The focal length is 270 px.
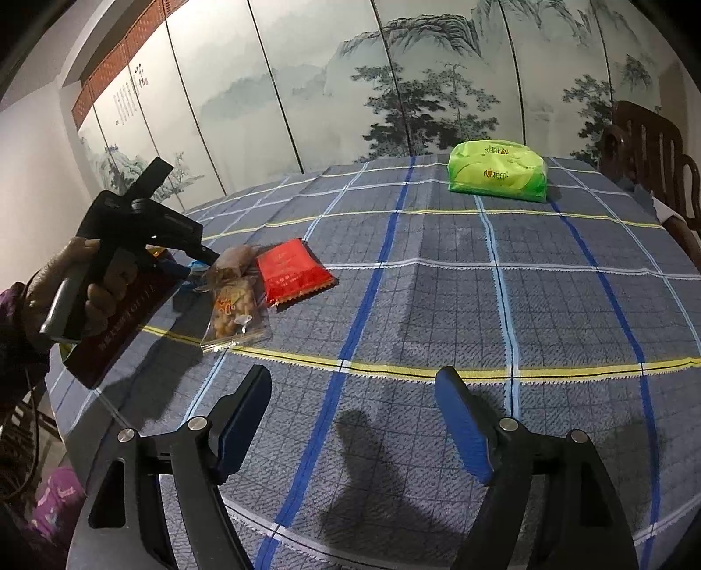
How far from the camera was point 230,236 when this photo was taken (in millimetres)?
403

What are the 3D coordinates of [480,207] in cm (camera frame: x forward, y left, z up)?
(28.2, -15.3, 10.7)

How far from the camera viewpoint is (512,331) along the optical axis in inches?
5.98

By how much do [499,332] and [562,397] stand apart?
61 mm

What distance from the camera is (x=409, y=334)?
0.569 ft

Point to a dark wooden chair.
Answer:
(648,140)

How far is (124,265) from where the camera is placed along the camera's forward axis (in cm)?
18.7

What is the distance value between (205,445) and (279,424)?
88mm

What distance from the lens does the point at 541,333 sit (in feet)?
0.470

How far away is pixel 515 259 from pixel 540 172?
0.153 meters

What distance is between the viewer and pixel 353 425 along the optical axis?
0.445 ft

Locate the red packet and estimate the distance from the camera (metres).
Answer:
(291, 270), 0.243 metres

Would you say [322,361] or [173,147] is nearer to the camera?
[322,361]

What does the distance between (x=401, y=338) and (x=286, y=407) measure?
0.086 metres

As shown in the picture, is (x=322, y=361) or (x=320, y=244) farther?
(x=320, y=244)

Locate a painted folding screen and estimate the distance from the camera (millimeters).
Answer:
(394, 79), 741 millimeters

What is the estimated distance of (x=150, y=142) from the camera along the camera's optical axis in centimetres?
114.4

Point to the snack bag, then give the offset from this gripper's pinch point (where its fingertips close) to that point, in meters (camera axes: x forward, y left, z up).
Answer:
[231, 302], offset (0.091, 0.106, 0.032)

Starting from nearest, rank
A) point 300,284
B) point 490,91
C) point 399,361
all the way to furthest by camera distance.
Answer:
1. point 399,361
2. point 300,284
3. point 490,91

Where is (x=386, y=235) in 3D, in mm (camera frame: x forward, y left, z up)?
(277, -36, 65)

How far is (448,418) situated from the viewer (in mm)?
92
